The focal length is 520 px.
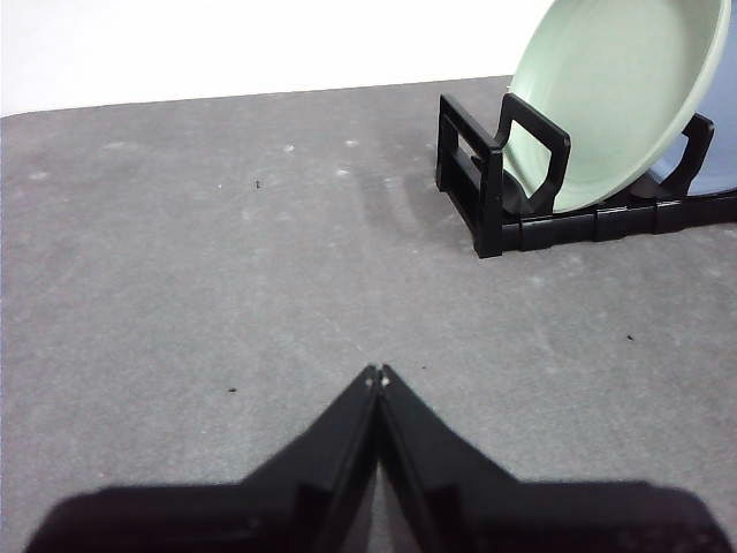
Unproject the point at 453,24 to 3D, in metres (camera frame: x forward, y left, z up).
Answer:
(0.678, -0.098, 0.326)

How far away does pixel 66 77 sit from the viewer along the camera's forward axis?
648 mm

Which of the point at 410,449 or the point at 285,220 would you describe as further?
the point at 285,220

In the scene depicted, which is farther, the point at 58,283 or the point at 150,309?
the point at 58,283

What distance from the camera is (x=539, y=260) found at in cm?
35.4

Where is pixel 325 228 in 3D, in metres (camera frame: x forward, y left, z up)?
(0.397, 0.040, 0.037)

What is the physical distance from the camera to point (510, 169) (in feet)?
1.394

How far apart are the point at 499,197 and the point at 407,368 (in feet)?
0.439

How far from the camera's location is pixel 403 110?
0.610 m

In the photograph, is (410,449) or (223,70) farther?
(223,70)

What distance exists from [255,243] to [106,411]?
6.28 inches

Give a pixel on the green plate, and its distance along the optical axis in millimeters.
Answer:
[622, 97], 357 millimeters

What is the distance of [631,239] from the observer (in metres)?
0.372

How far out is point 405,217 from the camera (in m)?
0.409

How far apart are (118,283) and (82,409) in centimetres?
10.8

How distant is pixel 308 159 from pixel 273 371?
279 millimetres

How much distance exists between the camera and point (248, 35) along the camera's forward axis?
65.1cm

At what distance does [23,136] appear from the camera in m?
0.581
